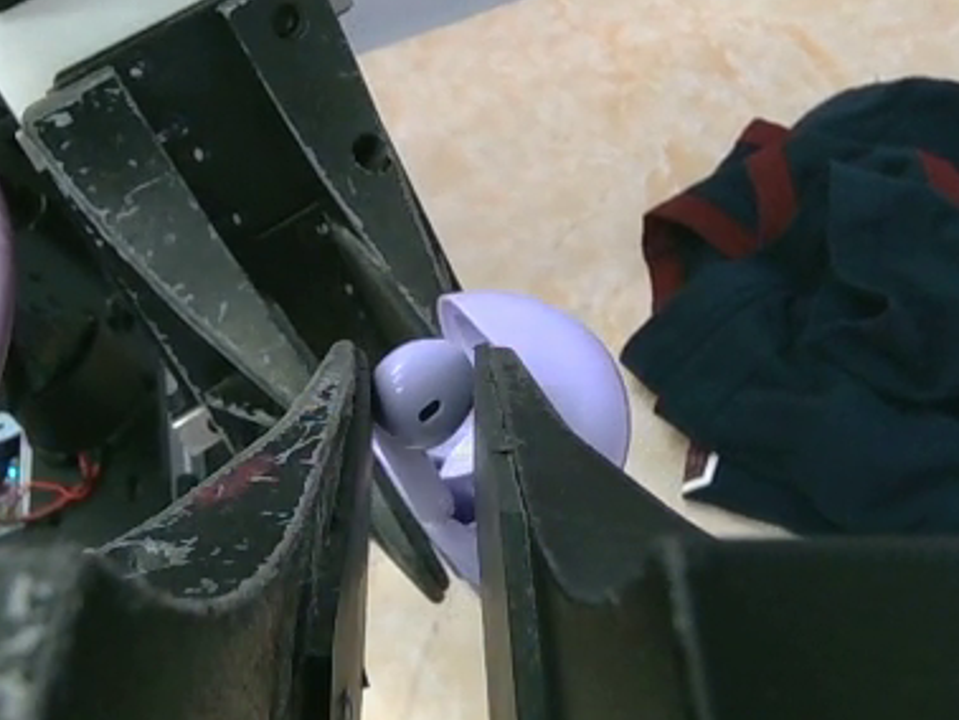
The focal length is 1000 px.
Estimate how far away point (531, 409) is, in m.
0.115
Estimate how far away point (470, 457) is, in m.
0.151
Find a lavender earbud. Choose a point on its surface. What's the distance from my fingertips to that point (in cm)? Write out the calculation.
Where the fingertips would meet: pixel (436, 366), depth ≈ 14.9 cm
Lavender earbud: pixel (424, 376), depth ≈ 14.1 cm
Ahead = object depth - fingertip depth = 14.1 - 14.9 = -0.8 cm
Right of the fingertips ≈ -0.1 cm
Down from the fingertips ≈ 0.0 cm
Total distance = sqrt(ahead^2 + right^2 + down^2) = sqrt((-0.8)^2 + (-0.1)^2 + 0.0^2) = 0.8 cm
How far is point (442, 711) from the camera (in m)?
0.389
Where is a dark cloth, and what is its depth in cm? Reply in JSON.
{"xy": [876, 335], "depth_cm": 39.1}
